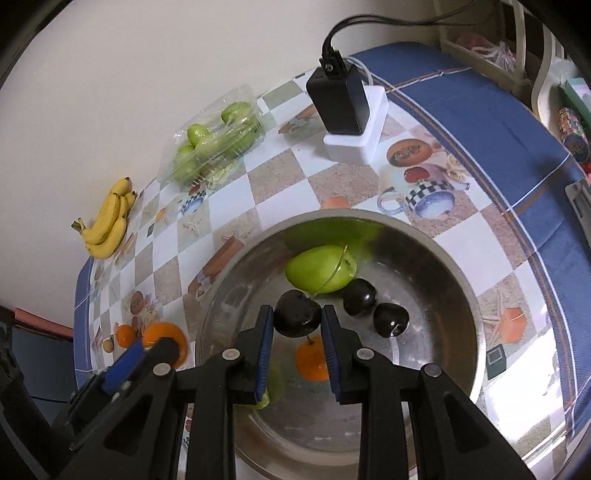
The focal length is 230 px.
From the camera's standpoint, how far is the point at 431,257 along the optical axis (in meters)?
0.14

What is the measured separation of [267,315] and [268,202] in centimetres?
16.7

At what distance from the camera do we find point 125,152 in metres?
0.35

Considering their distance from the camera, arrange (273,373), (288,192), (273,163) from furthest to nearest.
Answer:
(273,163), (288,192), (273,373)

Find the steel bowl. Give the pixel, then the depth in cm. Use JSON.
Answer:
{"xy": [431, 277], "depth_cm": 14.1}

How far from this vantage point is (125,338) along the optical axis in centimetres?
26.2

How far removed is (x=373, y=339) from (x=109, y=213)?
1.757ft

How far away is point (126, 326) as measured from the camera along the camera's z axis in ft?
0.90

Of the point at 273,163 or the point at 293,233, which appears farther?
the point at 273,163

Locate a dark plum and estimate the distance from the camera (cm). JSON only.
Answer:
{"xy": [296, 318], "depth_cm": 11.7}

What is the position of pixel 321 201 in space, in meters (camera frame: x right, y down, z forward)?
(0.027, -0.052, 0.222)

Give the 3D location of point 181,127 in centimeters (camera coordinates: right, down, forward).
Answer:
(-20.8, -23.5, 33.3)

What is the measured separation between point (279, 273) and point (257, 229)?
2.42 inches

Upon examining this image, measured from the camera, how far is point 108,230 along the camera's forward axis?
0.38 meters

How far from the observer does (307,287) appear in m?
0.17

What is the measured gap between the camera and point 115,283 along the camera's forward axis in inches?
14.30

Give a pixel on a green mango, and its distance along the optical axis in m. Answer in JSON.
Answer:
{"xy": [320, 270], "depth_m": 0.163}

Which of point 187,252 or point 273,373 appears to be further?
point 187,252

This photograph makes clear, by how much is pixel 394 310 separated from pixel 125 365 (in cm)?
19.4

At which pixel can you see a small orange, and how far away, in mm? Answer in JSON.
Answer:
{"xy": [312, 360], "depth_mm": 144}

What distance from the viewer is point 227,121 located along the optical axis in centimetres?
31.7
